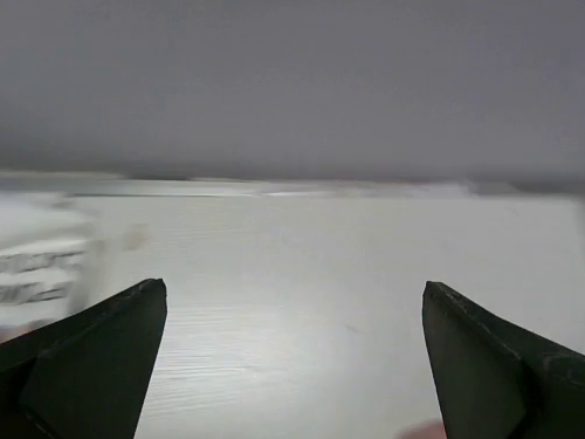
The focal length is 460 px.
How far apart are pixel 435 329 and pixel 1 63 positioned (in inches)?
15.61

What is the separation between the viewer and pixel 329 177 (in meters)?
0.599

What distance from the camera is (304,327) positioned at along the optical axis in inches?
20.02

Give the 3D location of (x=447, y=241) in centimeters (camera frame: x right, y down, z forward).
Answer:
(20.2, 2.9, 59.0)

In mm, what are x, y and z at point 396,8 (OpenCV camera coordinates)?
(80, -163, 358)

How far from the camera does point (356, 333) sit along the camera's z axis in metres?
0.518

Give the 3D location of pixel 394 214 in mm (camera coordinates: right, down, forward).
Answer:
(132, -6, 590)

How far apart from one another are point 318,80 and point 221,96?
0.091m

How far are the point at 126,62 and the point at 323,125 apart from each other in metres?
0.202

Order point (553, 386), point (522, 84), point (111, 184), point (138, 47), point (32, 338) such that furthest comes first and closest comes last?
point (111, 184) → point (522, 84) → point (138, 47) → point (32, 338) → point (553, 386)

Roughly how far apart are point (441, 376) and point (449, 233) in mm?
500

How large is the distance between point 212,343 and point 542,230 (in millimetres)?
475

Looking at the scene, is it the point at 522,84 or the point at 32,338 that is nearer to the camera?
the point at 32,338

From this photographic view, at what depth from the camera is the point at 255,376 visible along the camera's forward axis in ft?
1.566

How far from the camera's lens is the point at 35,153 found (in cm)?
49.2

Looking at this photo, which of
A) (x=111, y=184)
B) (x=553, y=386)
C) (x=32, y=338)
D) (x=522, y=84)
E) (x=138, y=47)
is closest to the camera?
(x=553, y=386)

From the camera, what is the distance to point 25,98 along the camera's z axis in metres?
0.414

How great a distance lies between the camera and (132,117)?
0.452 metres

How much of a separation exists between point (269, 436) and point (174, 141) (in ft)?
1.053

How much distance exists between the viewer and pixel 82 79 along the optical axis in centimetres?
39.7

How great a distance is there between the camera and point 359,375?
0.500 meters

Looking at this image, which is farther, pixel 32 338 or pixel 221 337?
pixel 221 337

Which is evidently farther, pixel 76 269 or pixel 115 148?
pixel 115 148
